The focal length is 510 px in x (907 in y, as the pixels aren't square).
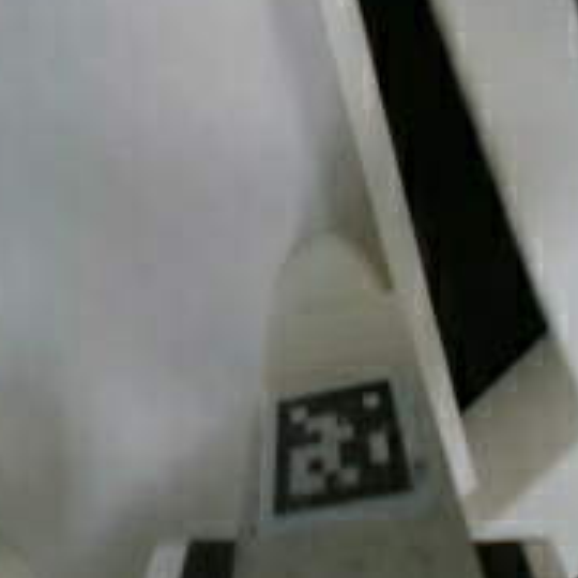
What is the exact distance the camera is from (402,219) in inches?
4.04

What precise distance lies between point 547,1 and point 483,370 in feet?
0.183

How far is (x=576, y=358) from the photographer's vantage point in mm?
110

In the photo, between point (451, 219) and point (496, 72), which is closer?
point (496, 72)

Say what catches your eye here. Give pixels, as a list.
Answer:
- leg (345, 447)

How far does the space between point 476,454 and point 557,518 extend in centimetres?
2.1

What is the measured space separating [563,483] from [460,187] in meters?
0.046

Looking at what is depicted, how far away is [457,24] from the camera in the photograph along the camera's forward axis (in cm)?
9.8

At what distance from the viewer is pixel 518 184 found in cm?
10.3

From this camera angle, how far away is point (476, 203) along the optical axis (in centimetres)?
12.4

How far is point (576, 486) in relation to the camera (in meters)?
0.116

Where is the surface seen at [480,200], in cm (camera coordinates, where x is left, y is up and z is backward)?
(-4.7, 1.2, -12.4)

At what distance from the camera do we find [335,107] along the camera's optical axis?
0.379 feet

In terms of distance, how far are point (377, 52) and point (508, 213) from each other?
37 mm

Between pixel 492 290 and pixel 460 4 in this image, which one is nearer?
pixel 460 4

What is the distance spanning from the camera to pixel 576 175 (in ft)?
0.333

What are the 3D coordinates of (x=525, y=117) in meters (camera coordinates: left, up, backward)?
(-0.047, 0.019, -0.100)

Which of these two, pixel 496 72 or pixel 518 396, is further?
pixel 518 396
